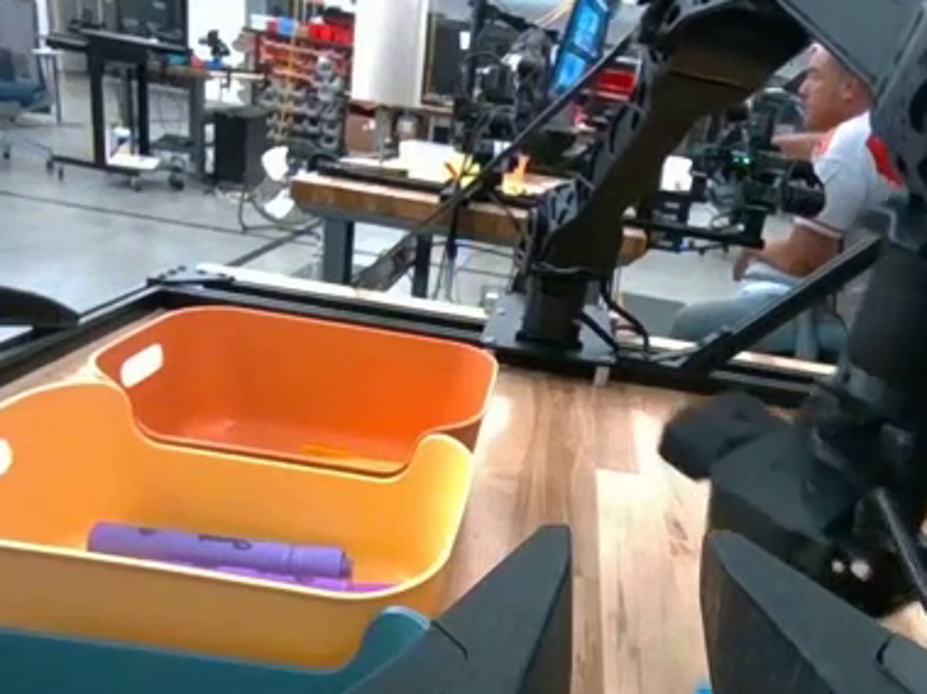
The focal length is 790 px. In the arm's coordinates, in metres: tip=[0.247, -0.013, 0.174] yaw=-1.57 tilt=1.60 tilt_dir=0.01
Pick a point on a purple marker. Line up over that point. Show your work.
Purple marker: at (223, 553)
Where the gripper would land: below the picture
Offset right in the picture ≈ -0.153 m
Offset up in the picture ≈ 0.222 m
Picture right, in the arm's axes = (cos(yaw), sin(yaw)) = (cos(-1.57), sin(-1.57)) = (0.001, -1.000)
Picture up, in the arm's axes = (-sin(yaw), cos(yaw)) = (1.000, 0.001)
Move = offset right × picture right + offset up × picture up = -0.153 × (0.001, -1.000) + 0.222 × (1.000, 0.001) = (0.222, 0.153) m
Goal = tip + move = (0.247, -0.013) + (0.222, 0.153) = (0.469, 0.140) m
Length of the move = √(0.222² + 0.153²) = 0.270 m
Already lined up (within 0.02 m)? 0.270 ≥ 0.02, so no
